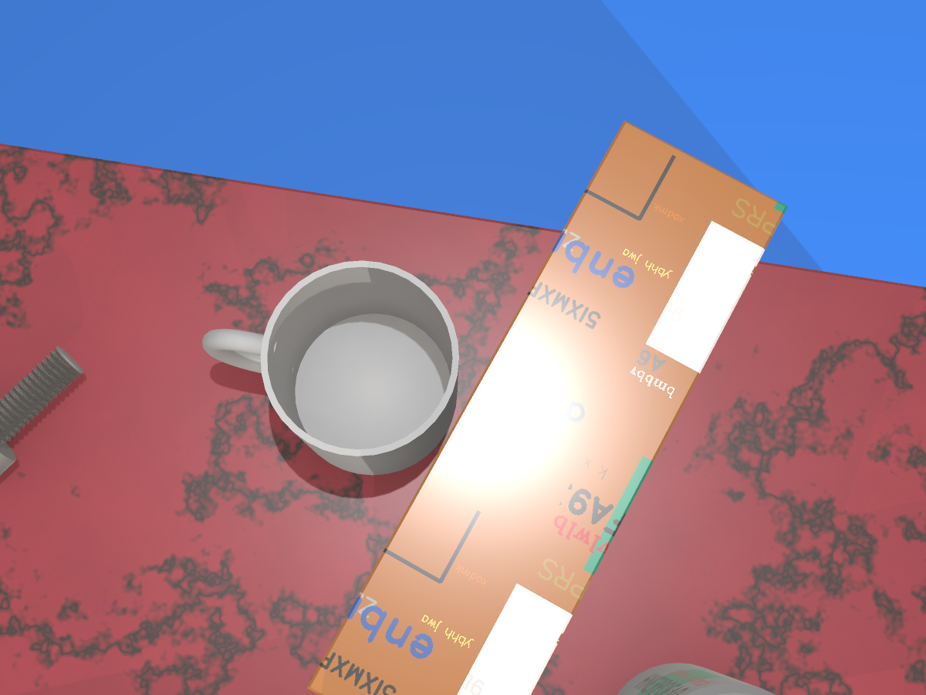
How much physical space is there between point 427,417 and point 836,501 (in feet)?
0.72

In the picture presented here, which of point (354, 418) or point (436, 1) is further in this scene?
point (436, 1)

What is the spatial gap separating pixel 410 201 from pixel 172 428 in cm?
74.3

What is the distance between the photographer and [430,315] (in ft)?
1.99

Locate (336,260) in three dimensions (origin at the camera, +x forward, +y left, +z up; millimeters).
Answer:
(678, 69, 47)

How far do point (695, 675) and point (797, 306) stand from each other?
0.718ft

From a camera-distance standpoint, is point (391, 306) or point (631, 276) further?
point (391, 306)

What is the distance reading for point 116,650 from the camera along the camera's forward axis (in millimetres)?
639

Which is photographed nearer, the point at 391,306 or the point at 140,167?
the point at 391,306

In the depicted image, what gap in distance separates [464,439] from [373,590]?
0.169ft

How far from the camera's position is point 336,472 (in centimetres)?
65.7

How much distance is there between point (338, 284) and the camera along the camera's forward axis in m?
0.59

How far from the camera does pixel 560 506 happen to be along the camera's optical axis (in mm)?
368

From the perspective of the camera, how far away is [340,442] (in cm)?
65.6

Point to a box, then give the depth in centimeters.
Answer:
[556,432], 37.2 centimeters

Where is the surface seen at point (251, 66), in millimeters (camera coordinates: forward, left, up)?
(1395, 238, 315)

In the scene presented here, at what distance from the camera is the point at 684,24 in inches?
55.51

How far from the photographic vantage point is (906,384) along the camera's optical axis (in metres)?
0.67
